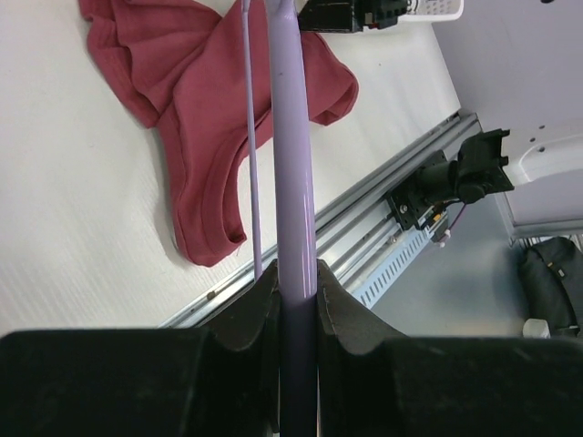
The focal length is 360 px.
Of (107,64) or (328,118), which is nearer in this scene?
(107,64)

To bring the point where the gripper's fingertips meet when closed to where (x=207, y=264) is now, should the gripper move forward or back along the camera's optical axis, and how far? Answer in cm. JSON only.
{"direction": "forward", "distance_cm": 18.6}

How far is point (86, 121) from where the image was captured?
29.9 centimetres

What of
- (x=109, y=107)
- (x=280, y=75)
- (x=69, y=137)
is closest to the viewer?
(x=280, y=75)

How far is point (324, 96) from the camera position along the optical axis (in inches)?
15.93

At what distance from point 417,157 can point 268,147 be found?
317 millimetres

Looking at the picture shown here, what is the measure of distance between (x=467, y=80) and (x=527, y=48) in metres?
0.12

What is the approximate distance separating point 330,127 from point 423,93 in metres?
0.28

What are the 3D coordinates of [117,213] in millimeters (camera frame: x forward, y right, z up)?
(307, -155, 5)

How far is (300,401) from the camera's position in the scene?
9.6 centimetres

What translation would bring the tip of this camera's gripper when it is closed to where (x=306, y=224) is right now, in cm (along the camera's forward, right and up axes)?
(-4.4, 0.2, 1.8)

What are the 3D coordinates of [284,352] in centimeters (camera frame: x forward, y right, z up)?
(9.9, -0.3, -3.7)

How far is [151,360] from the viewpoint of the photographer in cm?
3.2

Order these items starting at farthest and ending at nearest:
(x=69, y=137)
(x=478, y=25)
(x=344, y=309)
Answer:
(x=478, y=25)
(x=69, y=137)
(x=344, y=309)

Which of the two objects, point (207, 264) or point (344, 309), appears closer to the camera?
point (344, 309)

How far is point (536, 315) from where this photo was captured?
2.600 feet

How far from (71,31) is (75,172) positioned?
12.3cm

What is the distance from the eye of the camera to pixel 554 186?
29.18 inches

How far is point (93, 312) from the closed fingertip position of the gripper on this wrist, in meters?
0.22

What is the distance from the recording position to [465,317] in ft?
2.12

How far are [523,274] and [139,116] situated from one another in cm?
82.4

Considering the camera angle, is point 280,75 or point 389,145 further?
point 389,145

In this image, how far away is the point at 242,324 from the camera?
0.08 metres

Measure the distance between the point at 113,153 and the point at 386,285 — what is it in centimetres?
39.1

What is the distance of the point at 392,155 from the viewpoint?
574 mm

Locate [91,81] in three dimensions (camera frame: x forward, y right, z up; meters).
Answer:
(0.306, -0.178, 0.120)

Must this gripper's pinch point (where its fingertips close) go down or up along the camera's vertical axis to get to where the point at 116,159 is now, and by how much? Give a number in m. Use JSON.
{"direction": "up", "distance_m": 0.071}
